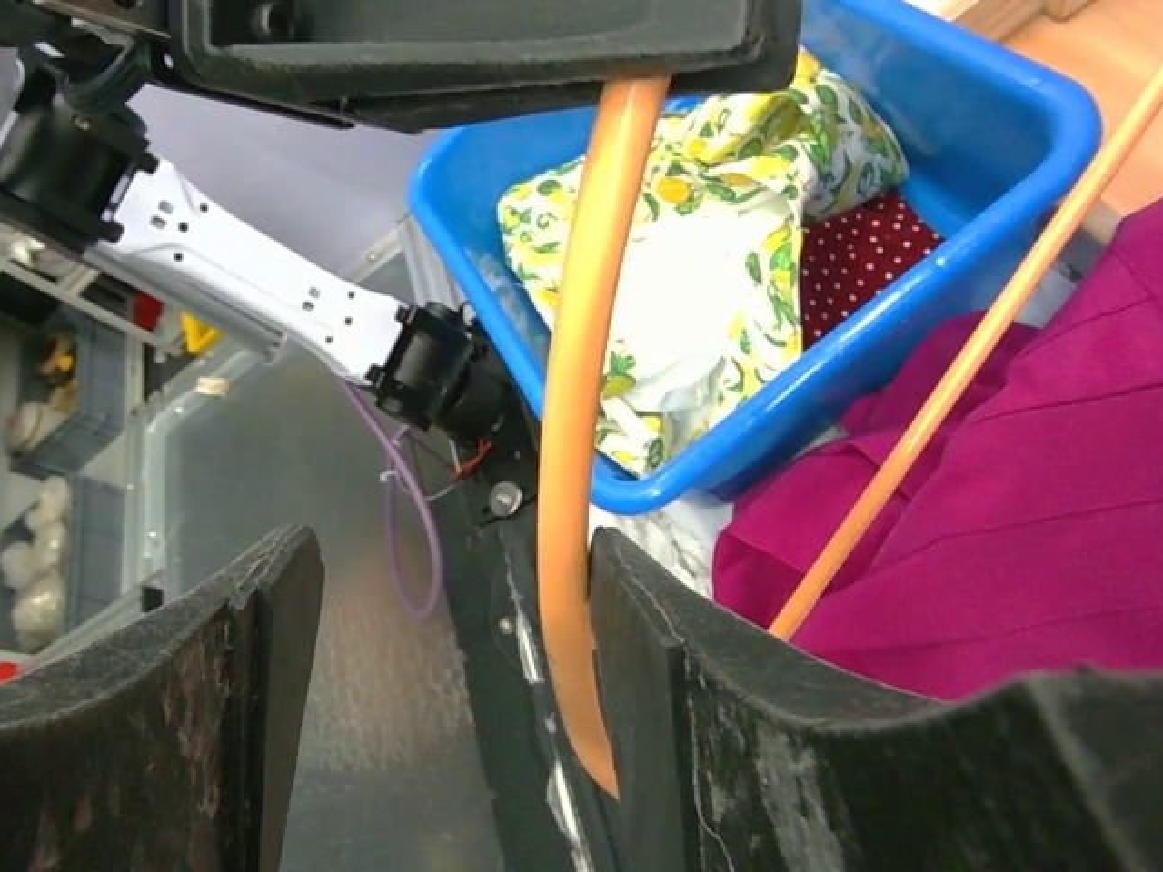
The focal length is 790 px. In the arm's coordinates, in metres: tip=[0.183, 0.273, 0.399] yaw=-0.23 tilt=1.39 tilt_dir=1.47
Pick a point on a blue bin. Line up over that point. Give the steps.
Blue bin: at (998, 122)
Going straight down, the gripper lands at: (876, 736)
Offset right in the image ~ 0.144 m
Offset up in the image ~ 0.283 m
Image right, in the arm's axes = (cos(yaw), sin(yaw)) = (cos(-0.23), sin(-0.23)) = (0.974, -0.228)
Image up, in the arm's axes = (-sin(yaw), cos(yaw)) = (0.228, 0.974)
Move = offset right * image right + offset up * image up = 0.144 * (0.974, -0.228) + 0.283 * (0.228, 0.974) = (0.205, 0.243) m
Target = tip + move = (0.183, 0.273) + (0.205, 0.243) = (0.388, 0.516) m
Length of the move = sqrt(0.205**2 + 0.243**2) = 0.318 m
Lined up already (within 0.02 m)? 0.318 >= 0.02, so no
